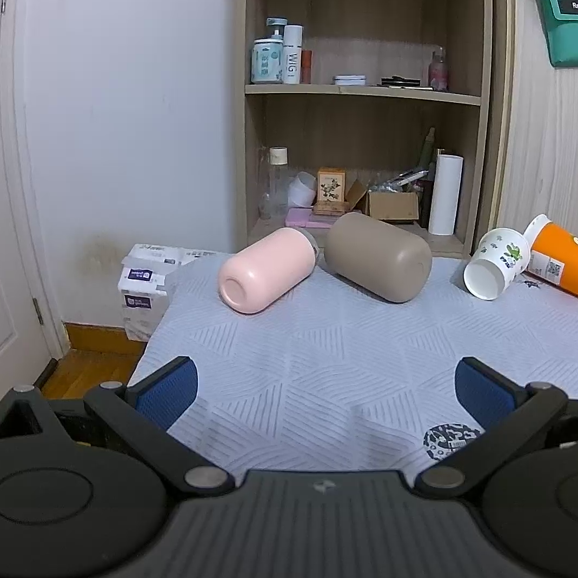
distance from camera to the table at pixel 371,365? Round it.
About 33 centimetres
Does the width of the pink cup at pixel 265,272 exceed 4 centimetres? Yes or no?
Yes
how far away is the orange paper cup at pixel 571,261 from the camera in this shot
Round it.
About 44 centimetres
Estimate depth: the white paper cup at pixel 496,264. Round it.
About 42 centimetres
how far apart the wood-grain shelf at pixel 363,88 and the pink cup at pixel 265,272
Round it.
About 48 centimetres
